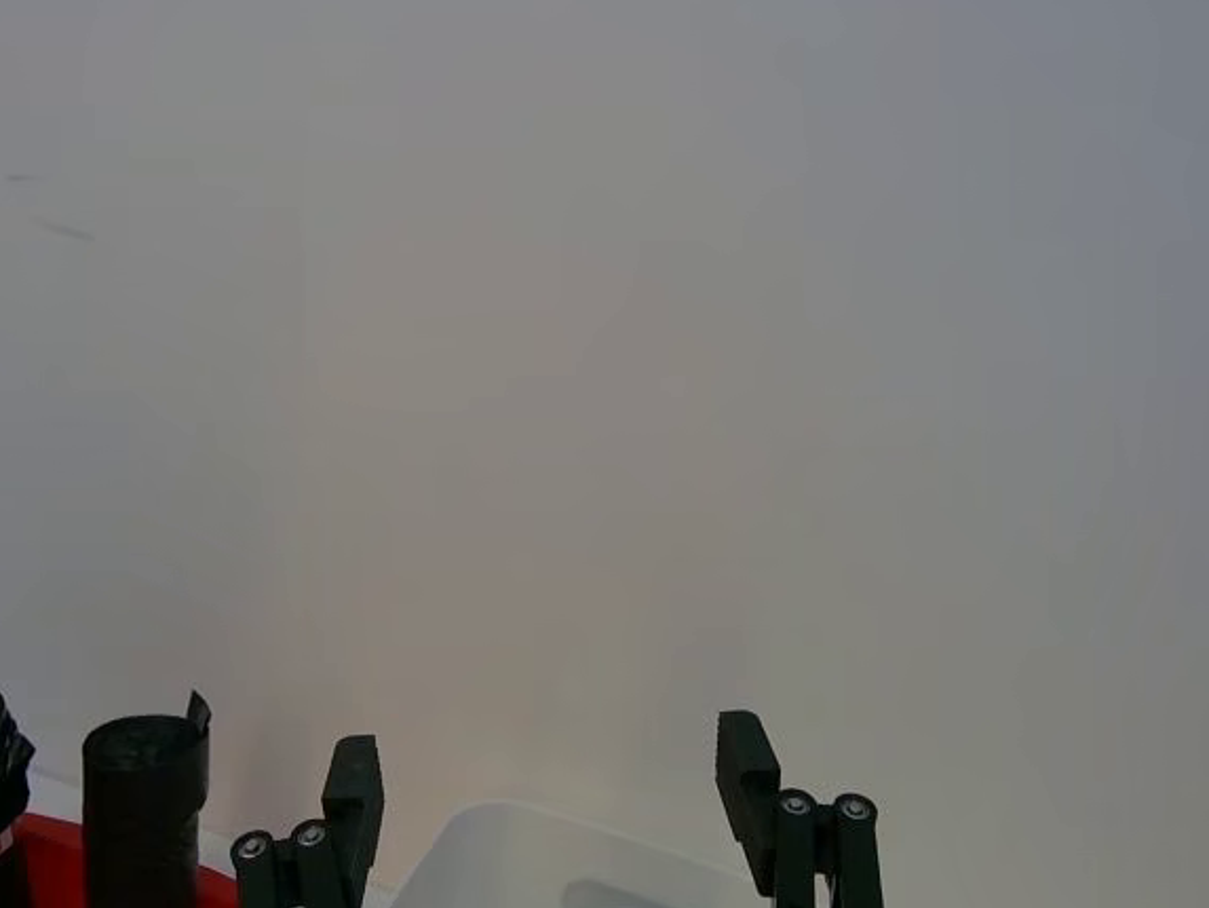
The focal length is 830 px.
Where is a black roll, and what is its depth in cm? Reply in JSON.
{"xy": [146, 763], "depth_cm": 33.1}
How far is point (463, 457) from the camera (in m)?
0.397
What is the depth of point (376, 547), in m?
0.425
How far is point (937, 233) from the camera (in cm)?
31.3
